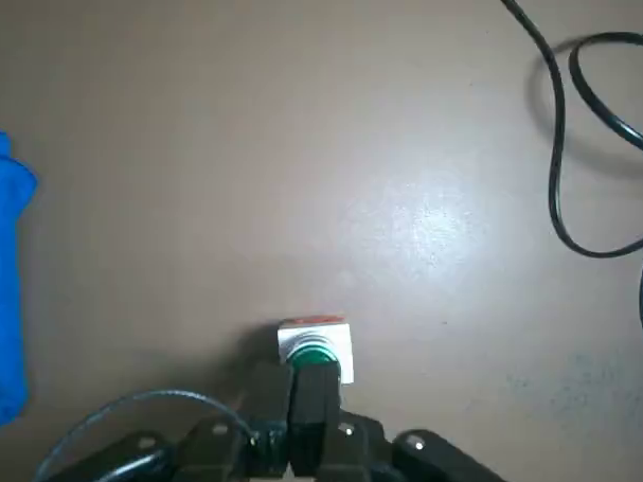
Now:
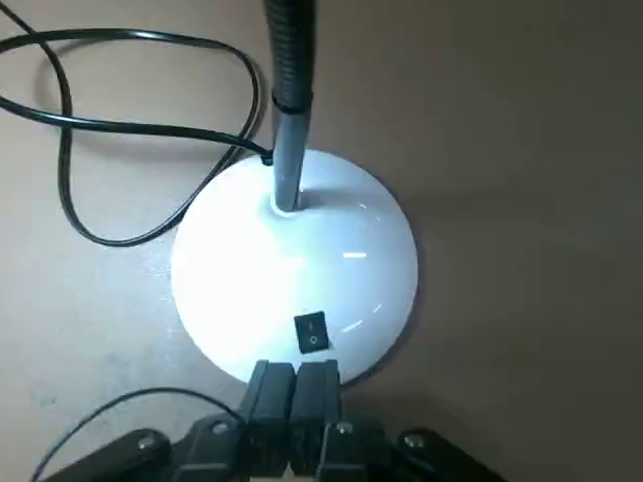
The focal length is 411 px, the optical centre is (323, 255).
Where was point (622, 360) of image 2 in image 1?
out of view
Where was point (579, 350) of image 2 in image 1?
out of view
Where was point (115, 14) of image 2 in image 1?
[615, 13]
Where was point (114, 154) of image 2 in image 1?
[599, 166]
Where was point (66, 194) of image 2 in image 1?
[552, 201]
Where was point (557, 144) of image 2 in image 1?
out of view
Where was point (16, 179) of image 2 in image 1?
[508, 181]
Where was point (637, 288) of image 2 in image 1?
out of view
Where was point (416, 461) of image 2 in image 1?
on the gripper
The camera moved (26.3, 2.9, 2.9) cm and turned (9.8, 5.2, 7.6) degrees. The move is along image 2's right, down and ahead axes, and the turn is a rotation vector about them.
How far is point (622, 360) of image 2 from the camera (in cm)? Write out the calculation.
Same point in image 1: out of view, so can't triangulate
Depth by eye: about 25.0 cm
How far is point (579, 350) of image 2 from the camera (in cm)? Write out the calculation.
Same point in image 1: out of view, so can't triangulate
Depth by eye: about 24.9 cm
